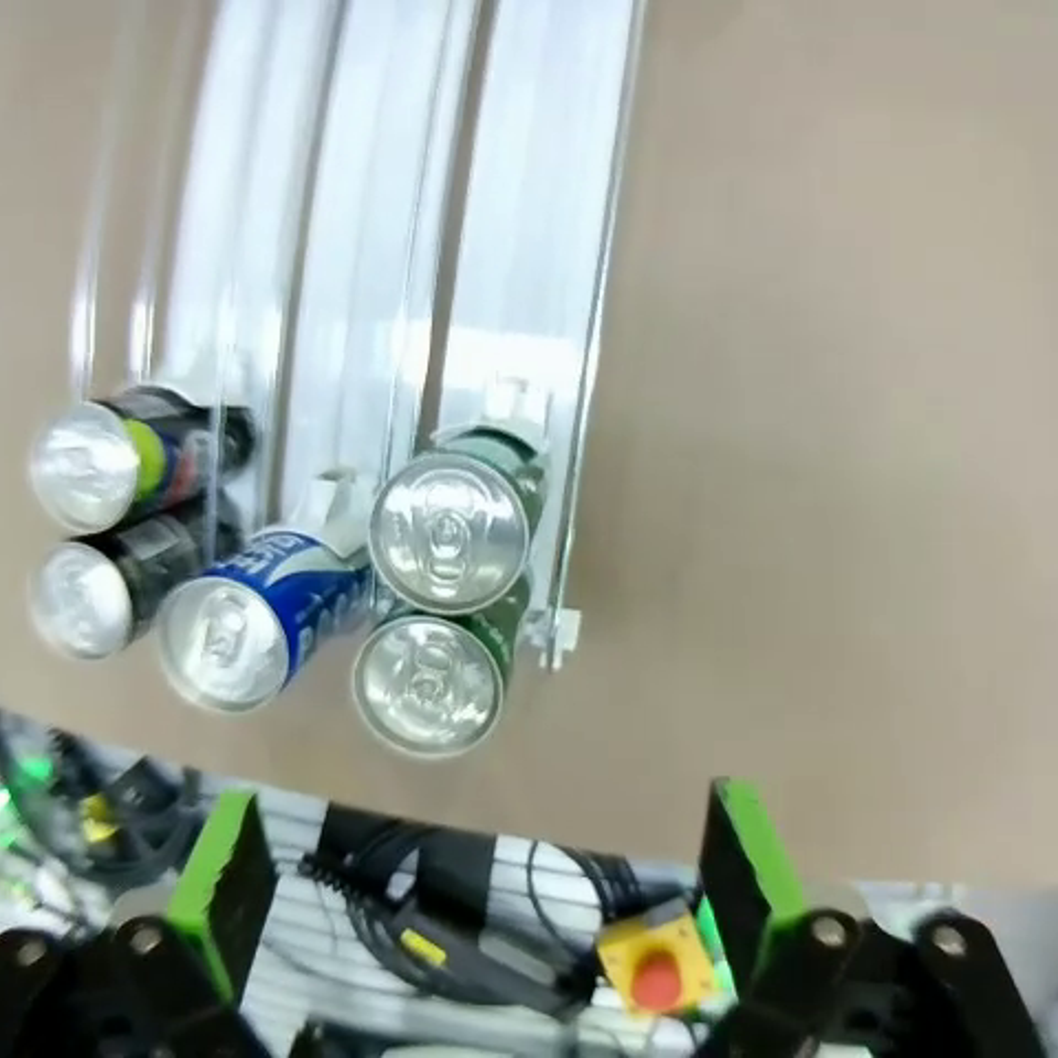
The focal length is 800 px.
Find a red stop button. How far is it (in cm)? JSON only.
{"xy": [646, 962], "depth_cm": 53.4}
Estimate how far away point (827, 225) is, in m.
0.340
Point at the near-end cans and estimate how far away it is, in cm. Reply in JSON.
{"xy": [452, 532], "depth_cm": 25.0}
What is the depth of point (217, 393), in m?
0.386
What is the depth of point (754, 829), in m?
0.113
